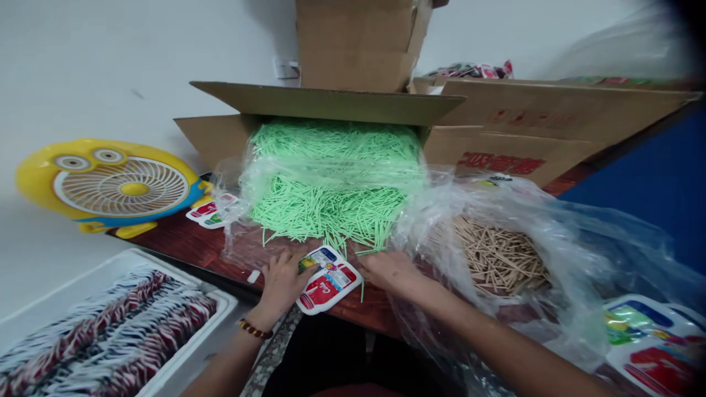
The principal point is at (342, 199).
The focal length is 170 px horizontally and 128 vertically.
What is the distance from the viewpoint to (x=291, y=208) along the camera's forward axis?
0.473 meters

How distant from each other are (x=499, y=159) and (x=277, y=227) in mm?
745

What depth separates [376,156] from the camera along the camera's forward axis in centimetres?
51.6

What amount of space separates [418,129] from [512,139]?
0.931ft

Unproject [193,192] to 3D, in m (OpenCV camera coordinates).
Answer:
(-0.426, -0.028, 0.497)

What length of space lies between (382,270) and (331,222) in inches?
8.91

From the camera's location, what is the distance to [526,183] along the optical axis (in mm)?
537

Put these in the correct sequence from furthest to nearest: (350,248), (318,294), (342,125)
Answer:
1. (342,125)
2. (350,248)
3. (318,294)

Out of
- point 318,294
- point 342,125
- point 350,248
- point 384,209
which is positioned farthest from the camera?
point 342,125

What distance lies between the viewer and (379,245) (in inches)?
17.20

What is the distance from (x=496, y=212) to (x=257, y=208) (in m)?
0.636

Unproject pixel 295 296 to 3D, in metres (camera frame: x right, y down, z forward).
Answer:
(-0.081, 0.227, 0.305)

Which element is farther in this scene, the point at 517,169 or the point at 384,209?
the point at 517,169

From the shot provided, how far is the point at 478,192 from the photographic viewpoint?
1.586 feet

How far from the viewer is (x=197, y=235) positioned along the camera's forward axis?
1.522 feet

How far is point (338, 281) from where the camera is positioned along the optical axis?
1.163ft

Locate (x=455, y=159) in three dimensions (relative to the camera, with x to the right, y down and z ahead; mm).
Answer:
(362, -170, 553)

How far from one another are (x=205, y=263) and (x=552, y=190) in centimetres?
131.6

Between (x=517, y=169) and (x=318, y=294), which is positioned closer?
(x=318, y=294)

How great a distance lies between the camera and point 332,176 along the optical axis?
0.488 meters

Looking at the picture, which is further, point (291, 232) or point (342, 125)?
point (342, 125)

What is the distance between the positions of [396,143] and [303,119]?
12.05 inches

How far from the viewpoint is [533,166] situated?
1.893 feet
